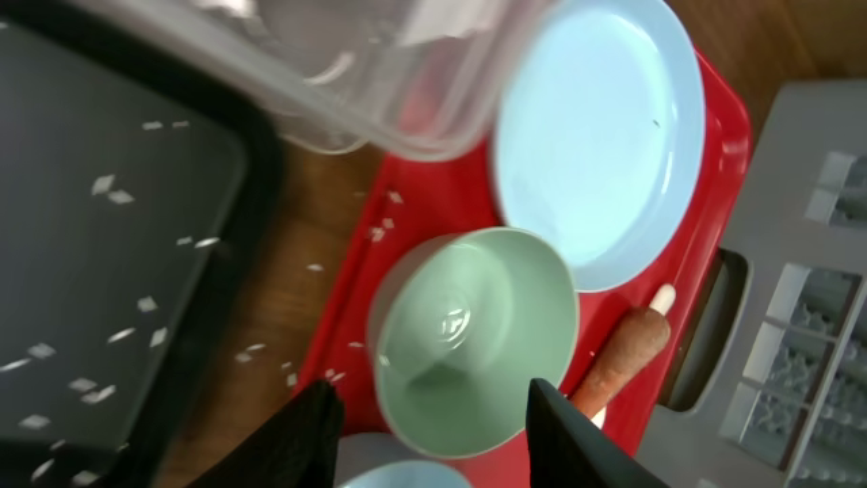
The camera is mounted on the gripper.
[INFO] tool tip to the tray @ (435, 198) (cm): 15.5
